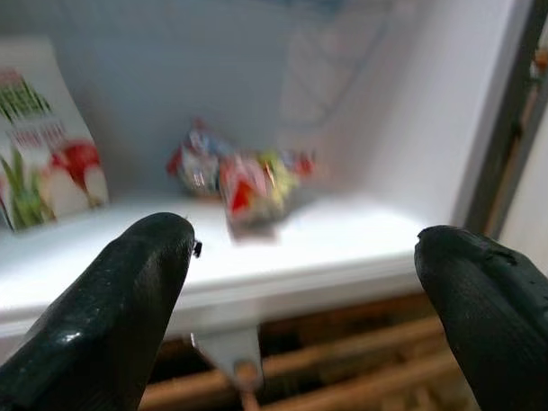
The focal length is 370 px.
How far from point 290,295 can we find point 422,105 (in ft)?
0.610

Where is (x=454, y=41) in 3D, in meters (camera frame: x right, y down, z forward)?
(0.132, -0.119, 0.260)

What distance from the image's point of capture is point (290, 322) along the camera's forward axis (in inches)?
9.71

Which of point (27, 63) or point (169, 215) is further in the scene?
point (27, 63)

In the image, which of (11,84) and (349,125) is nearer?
(11,84)

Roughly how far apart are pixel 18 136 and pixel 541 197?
32.1 cm

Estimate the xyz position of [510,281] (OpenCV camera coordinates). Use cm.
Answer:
(4.4, 1.4, 6.6)

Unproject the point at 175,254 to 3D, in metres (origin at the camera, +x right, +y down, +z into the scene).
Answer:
(-0.024, 0.012, 0.087)

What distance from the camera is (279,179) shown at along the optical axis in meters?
0.283

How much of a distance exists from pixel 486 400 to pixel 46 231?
0.254 metres

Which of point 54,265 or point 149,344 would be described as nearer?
point 149,344

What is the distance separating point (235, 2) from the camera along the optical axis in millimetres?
343

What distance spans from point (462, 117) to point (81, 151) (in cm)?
27.4

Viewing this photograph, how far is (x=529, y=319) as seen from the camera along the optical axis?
6.1 cm

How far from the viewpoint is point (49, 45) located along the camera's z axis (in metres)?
0.247

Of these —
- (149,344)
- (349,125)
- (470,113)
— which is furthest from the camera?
(349,125)

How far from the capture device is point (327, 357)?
224 millimetres

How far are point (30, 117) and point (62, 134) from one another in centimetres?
2.1

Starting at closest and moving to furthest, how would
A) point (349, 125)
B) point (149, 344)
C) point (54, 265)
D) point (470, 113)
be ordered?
point (149, 344) → point (54, 265) → point (470, 113) → point (349, 125)

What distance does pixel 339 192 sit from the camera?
0.369 metres

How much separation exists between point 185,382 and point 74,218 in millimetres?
143

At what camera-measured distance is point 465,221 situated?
0.271m

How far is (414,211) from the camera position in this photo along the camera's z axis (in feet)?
1.000
